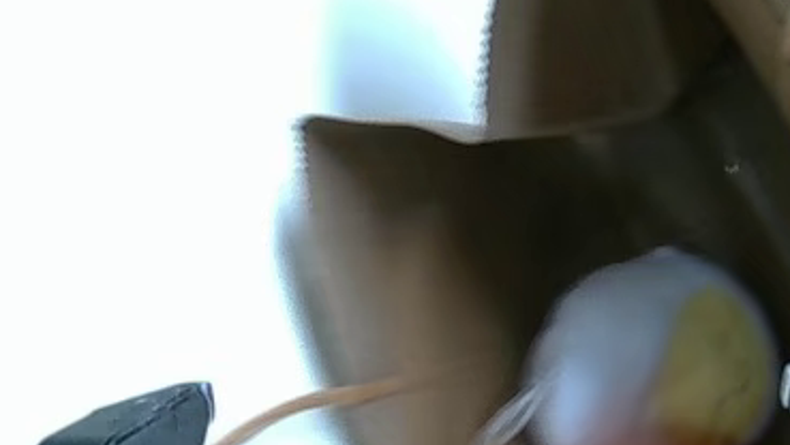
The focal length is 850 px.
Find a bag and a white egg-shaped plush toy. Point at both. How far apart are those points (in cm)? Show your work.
Bag: pixel (643, 67), depth ~ 22.1 cm
White egg-shaped plush toy: pixel (654, 362), depth ~ 20.3 cm
Gap in the image plane ~ 7.7 cm
Depth gap = 22.1 - 20.3 = 1.8 cm
Straight-line distance = sqrt(gap in the image plane**2 + depth gap**2) = sqrt(7.7**2 + 1.8**2) = 7.9 cm
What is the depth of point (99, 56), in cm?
21.2
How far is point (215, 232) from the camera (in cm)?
20.5
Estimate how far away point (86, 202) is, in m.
0.193
